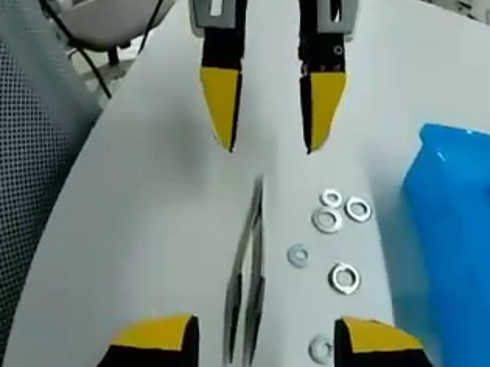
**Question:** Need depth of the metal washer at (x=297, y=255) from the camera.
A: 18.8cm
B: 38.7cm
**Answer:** A

